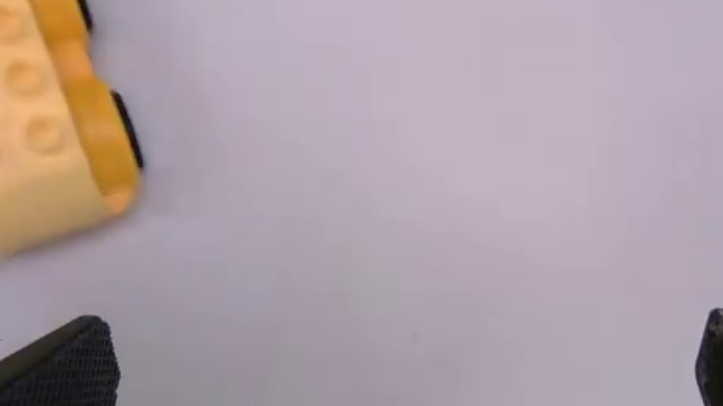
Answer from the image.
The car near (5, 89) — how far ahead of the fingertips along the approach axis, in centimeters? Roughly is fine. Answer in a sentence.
The remaining forward travel before the fingers are even with the car near (5, 89) is 7 cm.
